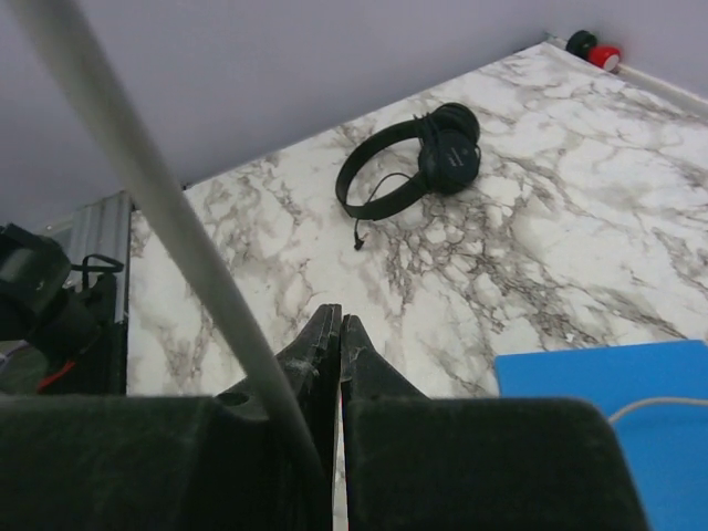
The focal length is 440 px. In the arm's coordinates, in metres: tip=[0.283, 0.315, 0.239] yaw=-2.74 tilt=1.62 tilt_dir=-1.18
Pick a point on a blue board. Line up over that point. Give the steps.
Blue board: pixel (662, 437)
Spot straight below the gripper: (414, 504)
Offset right in the image ~ 0.173 m
Offset up in the image ~ 0.027 m
Image right, in the arm's axes = (cos(yaw), sin(yaw)) = (cos(-2.74), sin(-2.74)) = (-0.920, -0.391)
Image up, in the arm's axes = (-sin(yaw), cos(yaw)) = (0.391, -0.920)
Move = offset right * image right + offset up * image up = 0.173 * (-0.920, -0.391) + 0.027 * (0.391, -0.920) = (-0.149, -0.092) m
Goal = tip + move = (0.283, 0.315) + (-0.149, -0.092) = (0.134, 0.223) m
Length of the move = sqrt((-0.149)**2 + (-0.092)**2) = 0.175 m
Already lined up (within 0.02 m)? 0.175 >= 0.02, so no
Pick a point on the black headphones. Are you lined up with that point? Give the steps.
Black headphones: pixel (448, 132)
Spot straight below the gripper: (414, 504)
Offset right in the image ~ 0.081 m
Offset up in the image ~ 0.359 m
Image right, in the arm's axes = (cos(yaw), sin(yaw)) = (cos(-2.74), sin(-2.74)) = (-0.920, -0.391)
Image up, in the arm's axes = (-sin(yaw), cos(yaw)) = (0.391, -0.920)
Move = offset right * image right + offset up * image up = 0.081 * (-0.920, -0.391) + 0.359 * (0.391, -0.920) = (0.066, -0.362) m
Goal = tip + move = (0.283, 0.315) + (0.066, -0.362) = (0.349, -0.047) m
Length of the move = sqrt(0.066**2 + (-0.362)**2) = 0.368 m
Lined up (within 0.02 m)? 0.368 >= 0.02, so no
